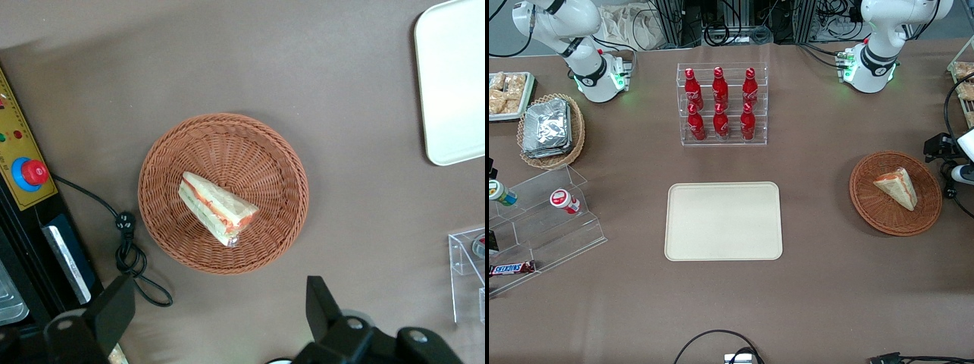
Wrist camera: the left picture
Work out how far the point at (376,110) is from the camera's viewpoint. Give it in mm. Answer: 514 mm.
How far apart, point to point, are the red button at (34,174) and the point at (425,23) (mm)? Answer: 681 mm.
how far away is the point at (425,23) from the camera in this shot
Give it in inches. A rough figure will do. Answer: 19 in.
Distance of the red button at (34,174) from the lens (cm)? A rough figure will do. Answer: 48 cm.
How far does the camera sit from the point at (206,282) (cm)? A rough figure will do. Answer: 62 cm.
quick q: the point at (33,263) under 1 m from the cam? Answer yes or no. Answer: Yes.
